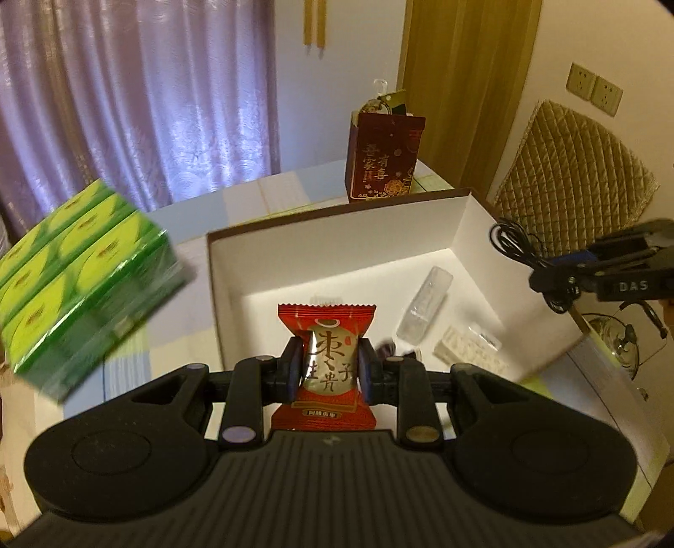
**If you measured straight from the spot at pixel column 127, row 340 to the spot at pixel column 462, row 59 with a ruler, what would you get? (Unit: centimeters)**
Somewhere around 83.4 centimeters.

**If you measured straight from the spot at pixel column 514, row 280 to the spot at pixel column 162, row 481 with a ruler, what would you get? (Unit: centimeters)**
Somewhere around 39.9 centimeters.

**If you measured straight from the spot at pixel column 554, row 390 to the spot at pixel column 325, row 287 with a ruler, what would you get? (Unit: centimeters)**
Somewhere around 34.0 centimeters.

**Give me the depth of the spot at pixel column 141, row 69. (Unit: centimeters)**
About 87.5 centimeters from the camera.

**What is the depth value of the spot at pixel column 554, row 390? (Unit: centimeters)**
Roughly 30.8 centimeters from the viewpoint.

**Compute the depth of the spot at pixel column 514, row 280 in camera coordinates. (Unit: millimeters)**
Depth: 344 millimeters.

